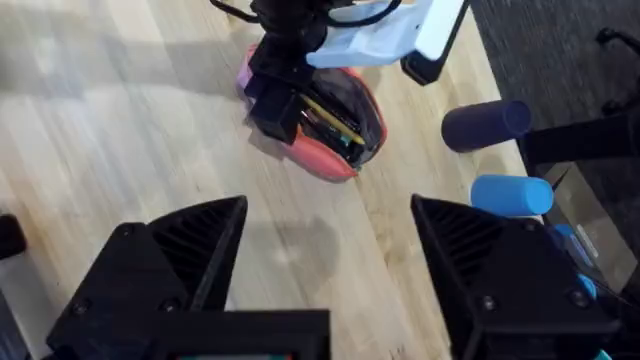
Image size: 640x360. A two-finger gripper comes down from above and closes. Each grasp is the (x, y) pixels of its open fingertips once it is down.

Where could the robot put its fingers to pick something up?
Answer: [[490, 94], [502, 148]]

